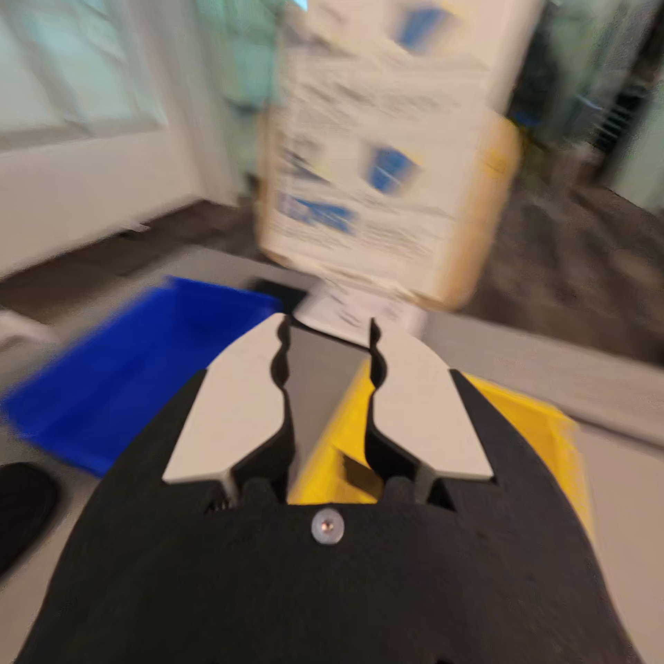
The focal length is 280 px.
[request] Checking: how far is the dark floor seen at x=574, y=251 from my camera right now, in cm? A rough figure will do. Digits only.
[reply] 219
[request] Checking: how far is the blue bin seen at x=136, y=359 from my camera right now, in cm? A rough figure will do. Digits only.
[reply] 46
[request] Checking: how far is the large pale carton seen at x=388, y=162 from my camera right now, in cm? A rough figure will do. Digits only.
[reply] 36
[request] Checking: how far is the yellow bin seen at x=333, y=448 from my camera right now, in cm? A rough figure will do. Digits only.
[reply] 31
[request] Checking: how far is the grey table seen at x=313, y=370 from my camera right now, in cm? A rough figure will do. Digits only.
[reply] 47
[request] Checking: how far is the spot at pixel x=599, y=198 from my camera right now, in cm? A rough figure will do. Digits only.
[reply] 304
